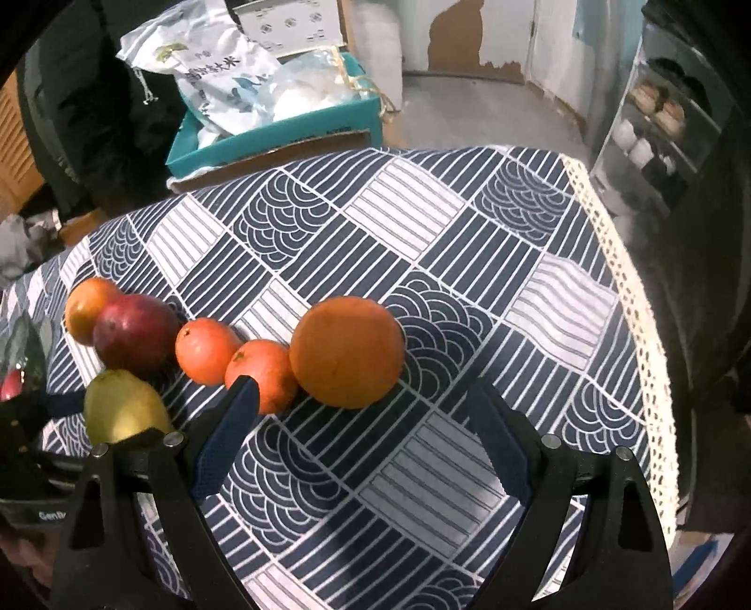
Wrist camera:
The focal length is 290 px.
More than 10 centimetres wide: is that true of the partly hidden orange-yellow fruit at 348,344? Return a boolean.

False

